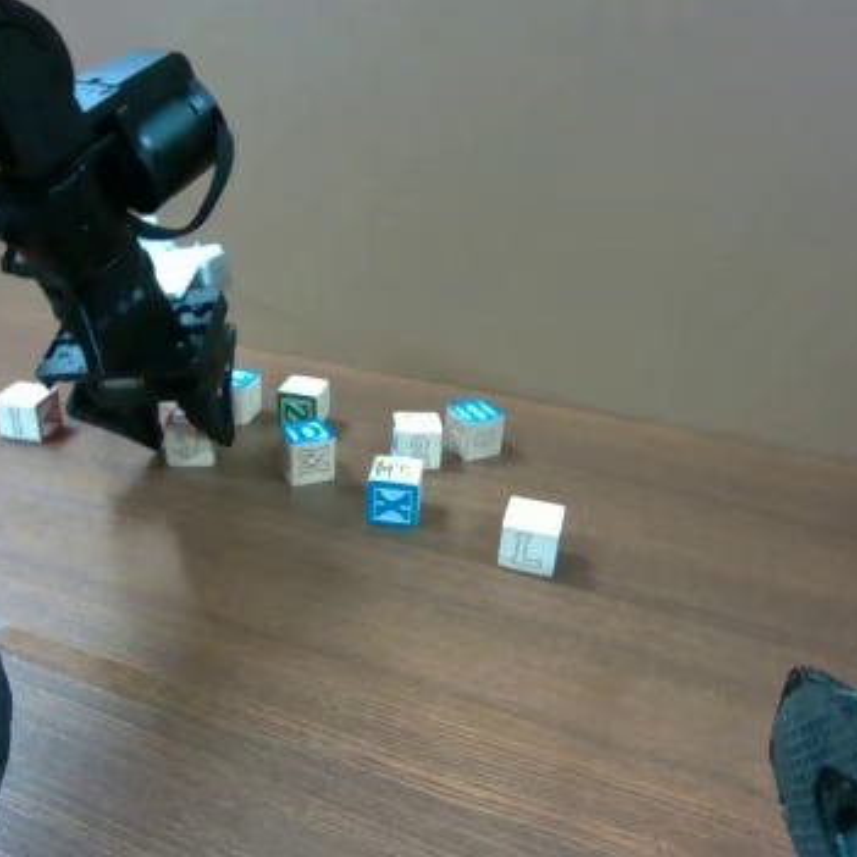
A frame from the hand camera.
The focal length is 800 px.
Along the tool axis, the picture cube seen at 533,518 sits beyond the tool tip by 0.296 m.
With respect to the gripper tips, the lateral displacement of the pale cube seen at 418,426 is 0.014 m right.
Along the gripper's pointing direction, the whitish double block seen at 311,438 lies ahead of the fingertips by 0.370 m.
Aligning the TCP with the picture cube seen at 533,518 requires a shift to the right.
Compared with the jaws, the whitish double block seen at 311,438 is off to the left.
